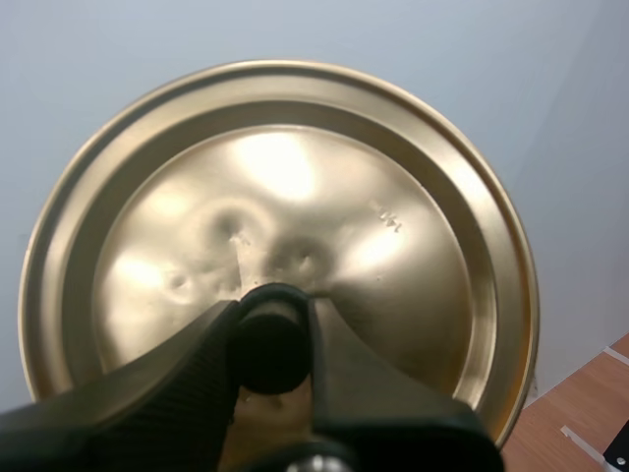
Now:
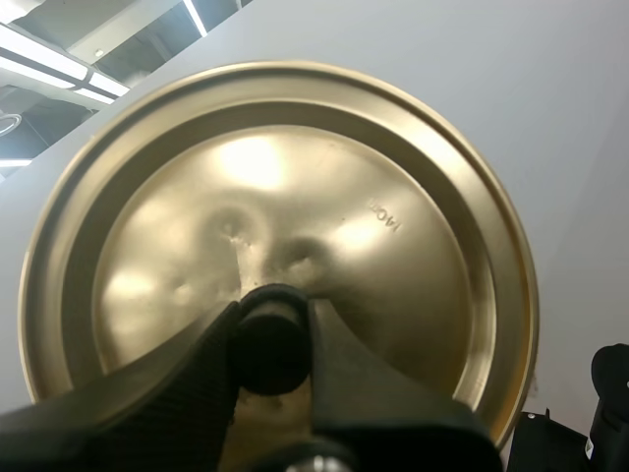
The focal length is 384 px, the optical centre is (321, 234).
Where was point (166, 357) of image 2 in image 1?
on the gripper
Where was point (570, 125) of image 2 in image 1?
[501, 134]
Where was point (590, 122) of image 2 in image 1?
[519, 134]
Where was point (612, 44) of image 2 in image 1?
[545, 60]
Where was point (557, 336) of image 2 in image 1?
hidden
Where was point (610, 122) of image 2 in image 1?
[536, 137]
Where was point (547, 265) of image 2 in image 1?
hidden
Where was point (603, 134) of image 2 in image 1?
[529, 147]
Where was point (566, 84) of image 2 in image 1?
[502, 92]
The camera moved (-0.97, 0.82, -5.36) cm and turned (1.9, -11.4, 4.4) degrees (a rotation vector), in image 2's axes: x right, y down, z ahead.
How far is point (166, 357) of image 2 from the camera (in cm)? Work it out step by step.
Same point in image 1: it moves with the camera, so can't triangulate
Depth ≈ 8.5 cm
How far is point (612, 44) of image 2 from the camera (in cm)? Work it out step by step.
Same point in image 1: (545, 60)
Lens distortion: small
Corrected for the turn = (545, 60) rotated by (-1.9, 11.4, -4.4) degrees = (641, 29)
Parallax in x = 641 - 612 = 29 px
Pixels from centre = 641 - 321 = 320 px
Depth = (focal length × move right - pixels from centre × move ahead) / parallax = (384 × (-0.97) - 320 × (-5.36)) / 29 = (-372.48 - (-1715.2)) / 29 = 1342.72 / 29 = 46.3 cm
